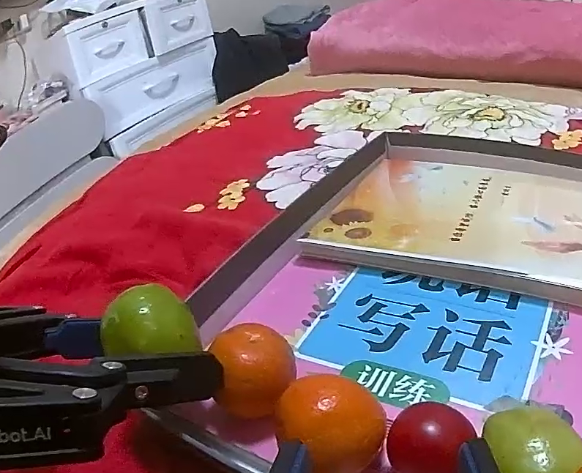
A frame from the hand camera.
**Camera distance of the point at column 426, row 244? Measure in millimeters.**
249 millimeters.

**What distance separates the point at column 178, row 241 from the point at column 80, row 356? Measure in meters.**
0.168 meters.

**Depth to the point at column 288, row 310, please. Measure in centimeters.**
24.5 centimeters.

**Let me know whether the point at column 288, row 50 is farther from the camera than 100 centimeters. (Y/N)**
Y.

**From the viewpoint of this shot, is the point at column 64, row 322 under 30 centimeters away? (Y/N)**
Y.

